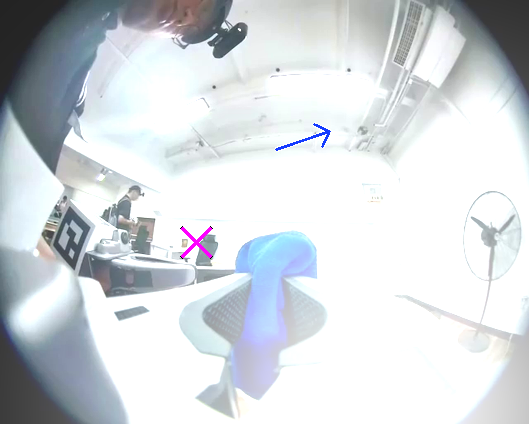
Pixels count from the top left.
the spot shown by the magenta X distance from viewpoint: 2.73 m
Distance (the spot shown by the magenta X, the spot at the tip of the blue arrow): 3.63 m
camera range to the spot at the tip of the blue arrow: 1.85 m
